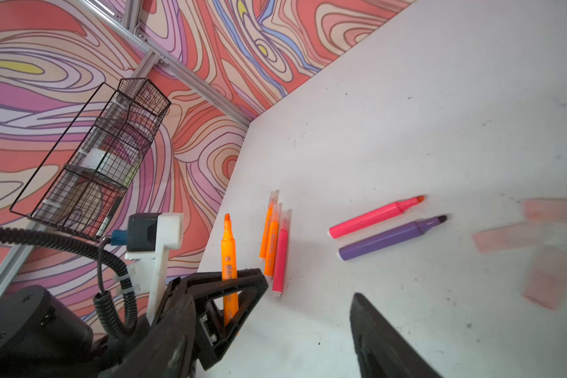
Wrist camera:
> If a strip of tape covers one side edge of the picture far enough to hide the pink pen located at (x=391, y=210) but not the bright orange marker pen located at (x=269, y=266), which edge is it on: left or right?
right
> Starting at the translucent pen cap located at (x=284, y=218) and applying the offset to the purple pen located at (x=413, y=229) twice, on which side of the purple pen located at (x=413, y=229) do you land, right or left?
right
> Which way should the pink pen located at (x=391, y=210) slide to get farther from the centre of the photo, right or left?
right
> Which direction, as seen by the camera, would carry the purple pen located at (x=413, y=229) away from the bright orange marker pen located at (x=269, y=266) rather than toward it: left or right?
right
